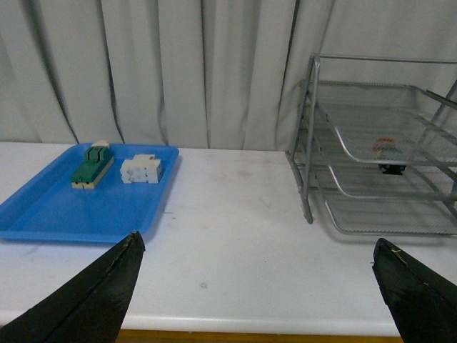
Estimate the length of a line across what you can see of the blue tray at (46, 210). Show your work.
Actual span ≈ 26.6 cm
Edge pixels: (17, 191), (164, 194)
Span in pixels = √((164 − 17)² + (194 − 191)²) = 147 px
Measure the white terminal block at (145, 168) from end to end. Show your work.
Actual span ≈ 8.3 cm
Edge pixels: (120, 169), (161, 168)
Span in pixels = √((161 − 120)² + (169 − 168)²) = 41 px
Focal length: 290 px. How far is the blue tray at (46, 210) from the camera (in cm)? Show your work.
Depth = focal length × actual span ÷ span in pixels = 290 × 26.6 ÷ 147 = 52.5 cm
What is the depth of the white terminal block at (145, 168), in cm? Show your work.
Depth = focal length × actual span ÷ span in pixels = 290 × 8.3 ÷ 41 = 58.7 cm
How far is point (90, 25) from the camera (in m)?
0.575
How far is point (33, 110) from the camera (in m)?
0.670
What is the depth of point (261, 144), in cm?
72.9
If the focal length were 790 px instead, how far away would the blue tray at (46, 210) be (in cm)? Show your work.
Depth = focal length × actual span ÷ span in pixels = 790 × 26.6 ÷ 147 = 143.0 cm
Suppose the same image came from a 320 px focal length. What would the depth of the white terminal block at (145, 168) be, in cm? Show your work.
Depth = focal length × actual span ÷ span in pixels = 320 × 8.3 ÷ 41 = 64.8 cm
